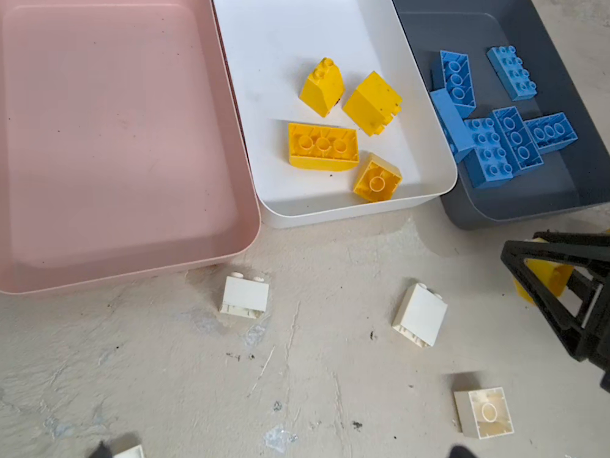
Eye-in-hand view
Operator: How much depth separates point [148, 397] from point [279, 40]? Measure in inches.
Robot: 5.4 inches
Operator: Let me know the depth of the white tray at pixel [288, 2]. Measure in inches.
Robot: 17.4 inches
Operator: Tell me the distance from the viewpoint to the grey tray at pixel [478, 2]. Measure in inches.
Robot: 20.0 inches
Operator: Depth reading at the pink tray at pixel [109, 129]? Measure in inches.
Robot: 13.2 inches
Operator: How far from the camera would you say point [160, 165] is? Measure in inches.
Robot: 13.3 inches
Operator: how far away is point [193, 387] from the camera in this shot
Measure in inches.
Robot: 11.4 inches
